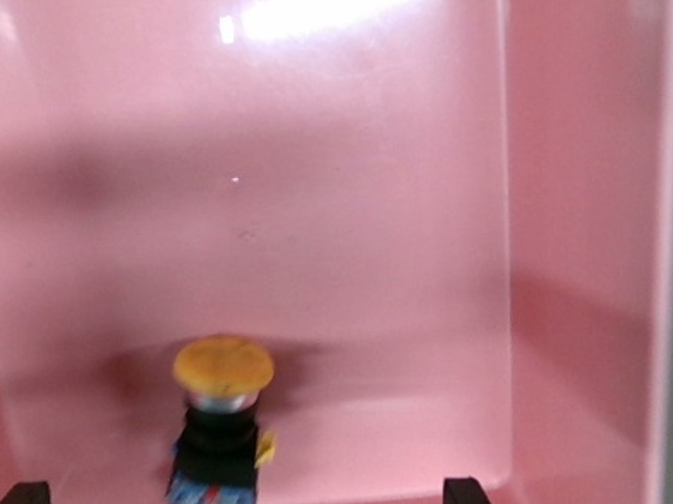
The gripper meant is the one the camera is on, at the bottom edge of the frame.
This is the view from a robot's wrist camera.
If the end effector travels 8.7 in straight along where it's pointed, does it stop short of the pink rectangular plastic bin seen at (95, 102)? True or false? False
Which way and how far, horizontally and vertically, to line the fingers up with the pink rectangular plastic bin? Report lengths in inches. Left by 2.6 in / up by 4.2 in
